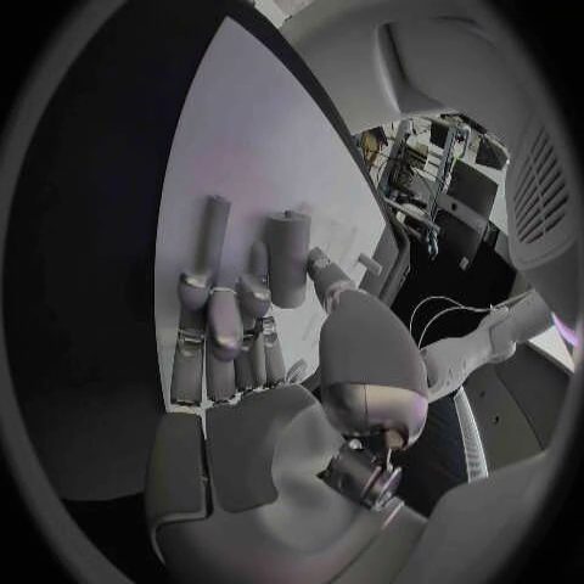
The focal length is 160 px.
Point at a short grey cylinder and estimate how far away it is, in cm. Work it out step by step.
Location: (288, 234)
Edges: (269, 259), (307, 259)
Size in pixels = 307 - 269 = 38 px
Physical size ~ 2.9 cm
Depth = focal length * physical size / size in pixels = 160 * 2.9 / 38 = 12.2 cm
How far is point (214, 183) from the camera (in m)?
0.085
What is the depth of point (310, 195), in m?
0.142
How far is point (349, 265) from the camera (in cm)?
26.8
